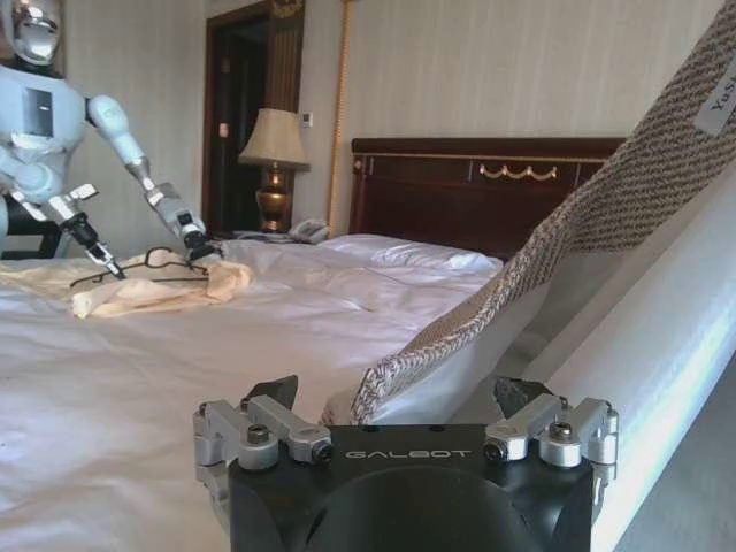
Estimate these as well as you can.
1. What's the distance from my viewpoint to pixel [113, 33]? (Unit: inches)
It's 121.7 in away.
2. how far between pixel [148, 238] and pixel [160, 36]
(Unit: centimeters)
Roughly 150.6 cm in a straight line.
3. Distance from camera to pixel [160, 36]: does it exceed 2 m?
Yep.
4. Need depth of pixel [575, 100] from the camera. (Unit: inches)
About 72.5 in from the camera.
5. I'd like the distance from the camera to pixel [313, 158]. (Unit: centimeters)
I'd estimate 285.8 cm.
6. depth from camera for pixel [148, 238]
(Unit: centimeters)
354.7 cm from the camera.
